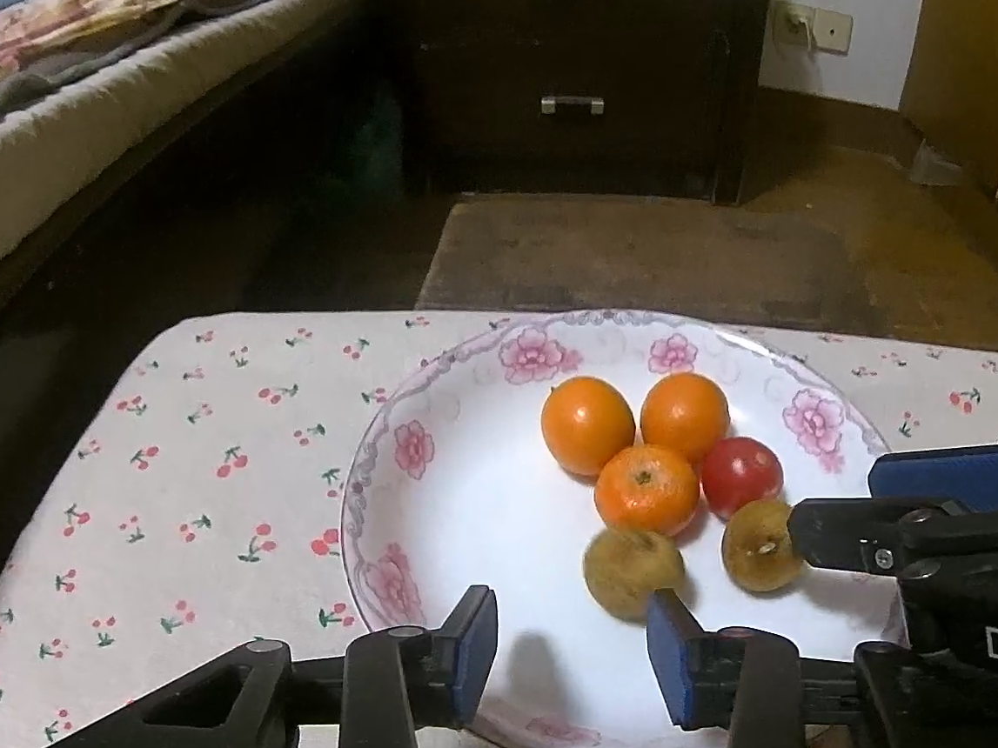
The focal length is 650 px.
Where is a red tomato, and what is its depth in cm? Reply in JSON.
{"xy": [741, 475], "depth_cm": 20.9}
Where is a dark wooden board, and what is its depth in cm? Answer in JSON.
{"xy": [648, 251], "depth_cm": 38.7}
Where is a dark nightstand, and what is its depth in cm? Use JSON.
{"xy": [570, 43], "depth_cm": 79.4}
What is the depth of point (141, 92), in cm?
29.6
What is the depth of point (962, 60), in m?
0.89
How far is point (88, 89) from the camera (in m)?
0.25
